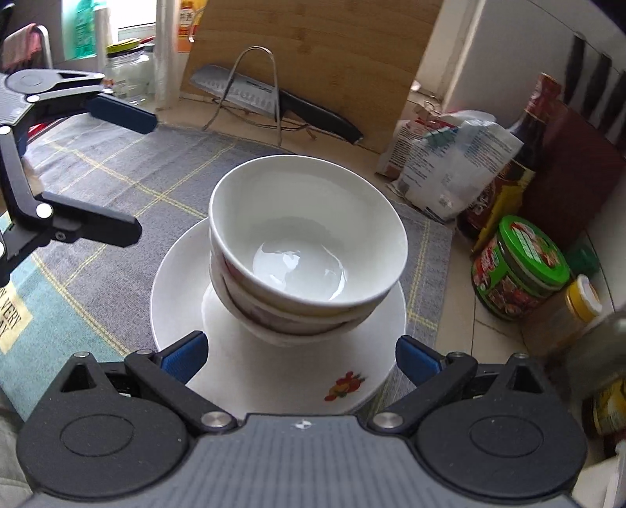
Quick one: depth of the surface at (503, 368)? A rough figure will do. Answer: 7 cm
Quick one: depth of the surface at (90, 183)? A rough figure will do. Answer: 31 cm
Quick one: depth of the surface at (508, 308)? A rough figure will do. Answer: 26 cm
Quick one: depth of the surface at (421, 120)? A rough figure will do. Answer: 35 cm
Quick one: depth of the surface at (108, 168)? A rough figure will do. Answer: 33 cm
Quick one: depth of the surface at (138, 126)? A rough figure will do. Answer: 17 cm
